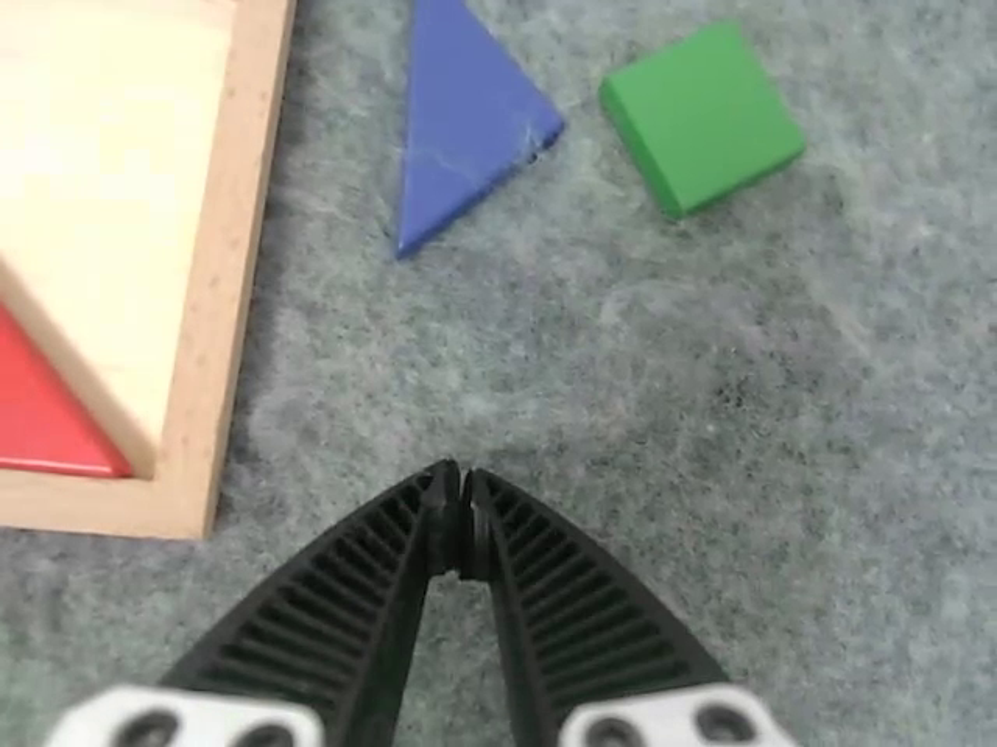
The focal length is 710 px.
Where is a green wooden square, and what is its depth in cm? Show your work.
Pixel: (701, 112)
Edges: (664, 47), (739, 189)
Size in pixels = √((739 − 664)² + (189 − 47)²) = 161 px
Physical size ≈ 3.8 cm
Distance from the camera = focal length × physical size / size in pixels = 710 × 3.8 / 161 = 16.8 cm
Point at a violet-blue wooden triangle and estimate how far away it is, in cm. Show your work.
Pixel: (461, 115)
Edges: (406, 127), (555, 138)
Size in pixels = √((555 − 406)² + (138 − 127)²) = 149 px
Physical size ≈ 3.4 cm
Distance from the camera = focal length × physical size / size in pixels = 710 × 3.4 / 149 = 16.2 cm
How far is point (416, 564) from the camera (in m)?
0.110
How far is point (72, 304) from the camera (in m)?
0.139
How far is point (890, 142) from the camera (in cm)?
18.2
